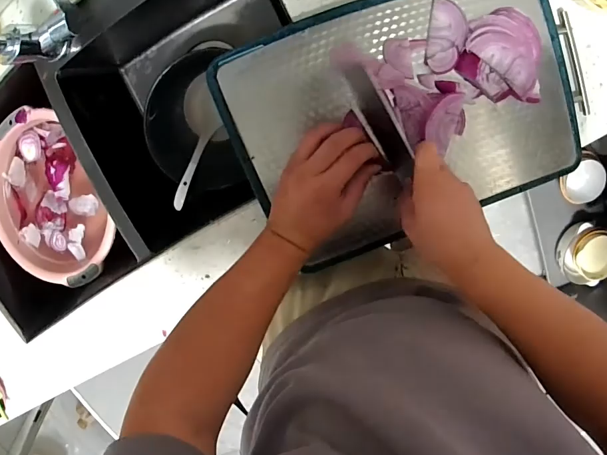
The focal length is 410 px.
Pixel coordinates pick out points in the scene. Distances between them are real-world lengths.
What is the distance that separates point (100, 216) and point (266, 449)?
1.675ft

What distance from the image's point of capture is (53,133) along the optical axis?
0.606 metres

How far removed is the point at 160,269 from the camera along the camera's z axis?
55.1 cm

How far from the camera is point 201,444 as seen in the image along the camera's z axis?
0.955ft

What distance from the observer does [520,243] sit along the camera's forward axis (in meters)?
1.319

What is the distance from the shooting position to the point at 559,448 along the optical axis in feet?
0.625

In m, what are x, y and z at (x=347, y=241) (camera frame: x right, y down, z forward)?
(0.055, 0.017, 0.508)

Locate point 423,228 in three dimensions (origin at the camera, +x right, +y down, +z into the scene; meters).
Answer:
(0.113, 0.001, 0.377)

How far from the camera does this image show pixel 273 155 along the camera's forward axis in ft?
1.549

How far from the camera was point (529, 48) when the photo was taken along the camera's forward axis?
391 mm

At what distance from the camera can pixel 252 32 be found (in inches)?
25.21

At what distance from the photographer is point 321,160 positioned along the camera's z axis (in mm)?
399

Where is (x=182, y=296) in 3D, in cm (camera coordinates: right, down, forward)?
(-17.5, 9.3, 55.8)

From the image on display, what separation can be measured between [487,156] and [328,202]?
1.163m
